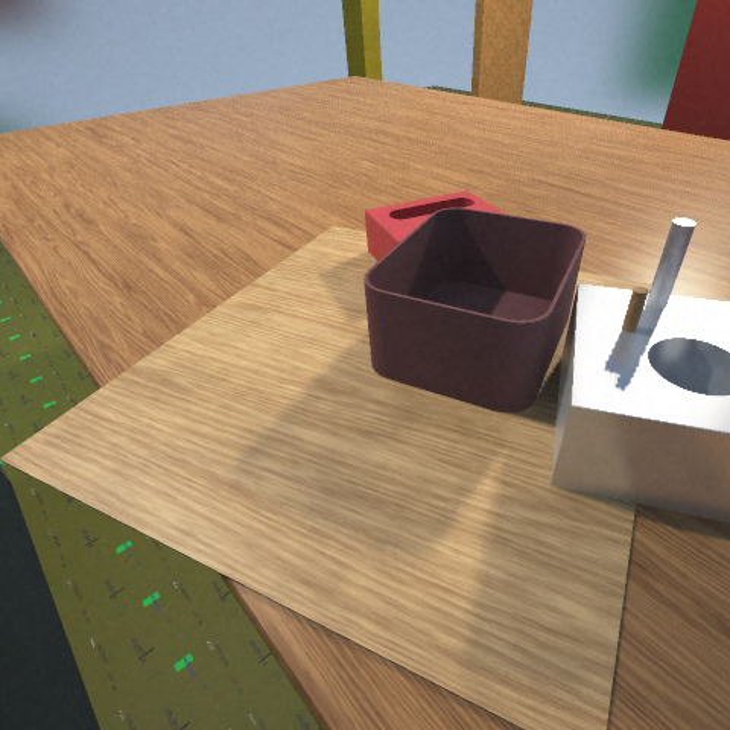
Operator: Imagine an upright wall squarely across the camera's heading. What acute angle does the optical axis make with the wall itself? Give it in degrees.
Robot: 51°
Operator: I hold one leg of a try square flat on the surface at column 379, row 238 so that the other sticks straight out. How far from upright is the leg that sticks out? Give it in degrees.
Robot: 89°
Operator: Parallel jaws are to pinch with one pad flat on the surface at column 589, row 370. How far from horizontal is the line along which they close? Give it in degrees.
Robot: 90°
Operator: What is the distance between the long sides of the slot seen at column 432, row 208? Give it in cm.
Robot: 3cm
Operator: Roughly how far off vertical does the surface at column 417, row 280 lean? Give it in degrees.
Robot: 0°
